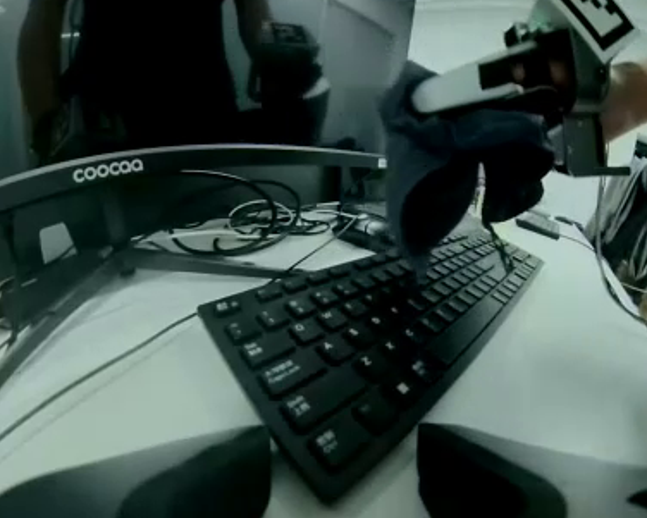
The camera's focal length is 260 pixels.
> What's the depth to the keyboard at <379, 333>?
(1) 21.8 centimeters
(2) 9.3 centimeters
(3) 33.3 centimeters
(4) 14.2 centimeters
(4)
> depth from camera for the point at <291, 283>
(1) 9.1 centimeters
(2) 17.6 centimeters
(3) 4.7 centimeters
(2)
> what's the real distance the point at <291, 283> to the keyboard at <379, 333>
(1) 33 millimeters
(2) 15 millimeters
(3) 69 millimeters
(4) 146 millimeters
(3)
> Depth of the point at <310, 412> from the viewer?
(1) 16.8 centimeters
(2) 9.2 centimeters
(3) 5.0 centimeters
(2)
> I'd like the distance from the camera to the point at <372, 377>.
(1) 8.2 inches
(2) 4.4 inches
(2)
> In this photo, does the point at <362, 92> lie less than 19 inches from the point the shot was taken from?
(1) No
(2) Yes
(2)
